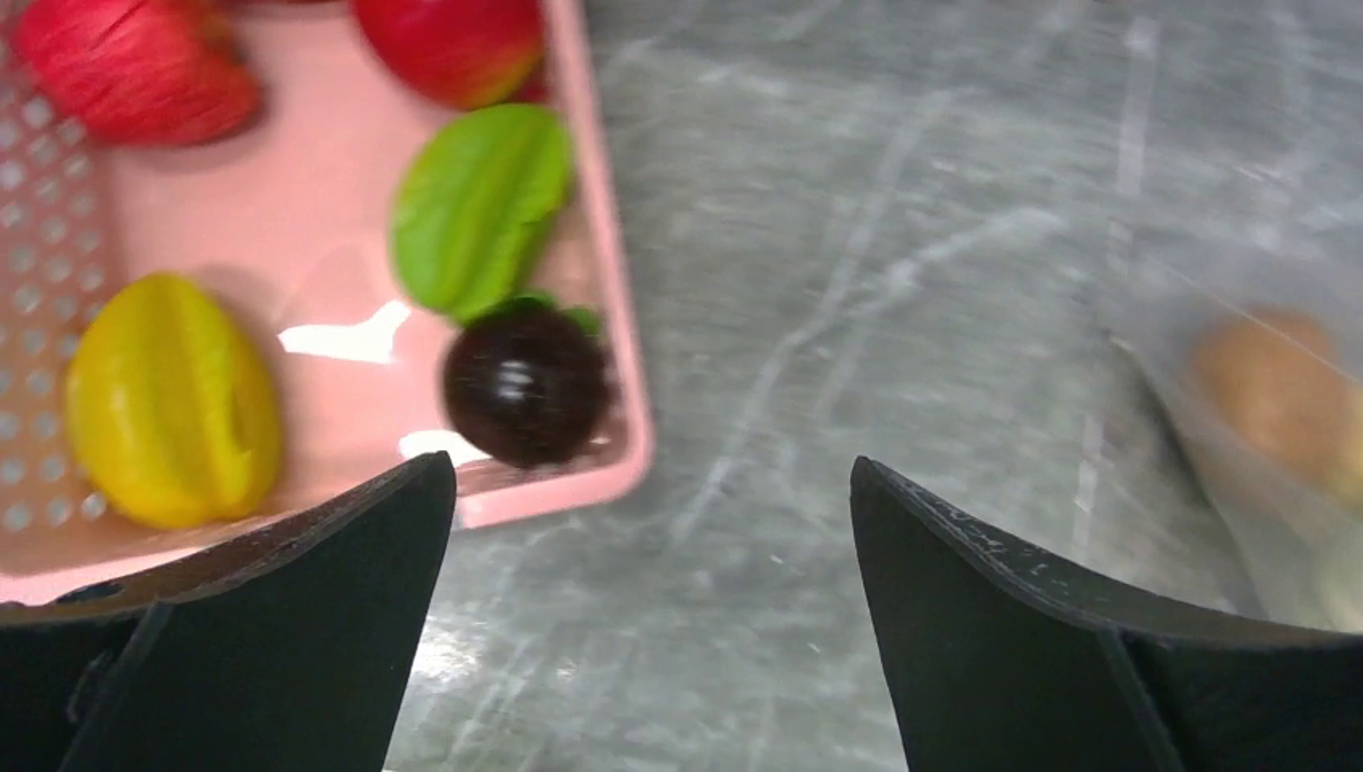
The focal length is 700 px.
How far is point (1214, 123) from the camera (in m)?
0.364
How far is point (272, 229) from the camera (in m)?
0.300
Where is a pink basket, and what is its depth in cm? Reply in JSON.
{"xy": [253, 209], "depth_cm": 30.0}
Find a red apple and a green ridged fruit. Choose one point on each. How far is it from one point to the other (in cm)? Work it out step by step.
Red apple: pixel (134, 63), depth ≈ 24.6 cm
Green ridged fruit: pixel (489, 176), depth ≈ 26.6 cm
Difference across the image ≈ 12.7 cm
Depth difference = 26.6 − 24.6 = 2.0 cm
Total distance = √(difference across the image² + depth difference²) = √(12.7² + 2.0²) = 12.9 cm
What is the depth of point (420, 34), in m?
0.251
